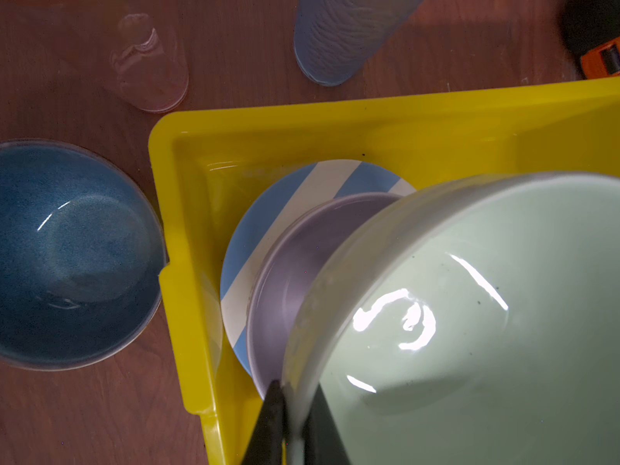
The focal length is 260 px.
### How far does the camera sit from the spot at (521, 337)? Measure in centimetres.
Approx. 13.5 centimetres

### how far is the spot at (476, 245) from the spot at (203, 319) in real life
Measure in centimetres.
Approx. 15.2 centimetres

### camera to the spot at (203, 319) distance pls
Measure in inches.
Approx. 6.2 inches

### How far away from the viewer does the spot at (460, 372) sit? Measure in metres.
Approx. 0.141 metres

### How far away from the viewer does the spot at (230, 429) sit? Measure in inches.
Approx. 7.3 inches

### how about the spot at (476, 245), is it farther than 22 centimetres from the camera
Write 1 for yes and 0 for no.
0

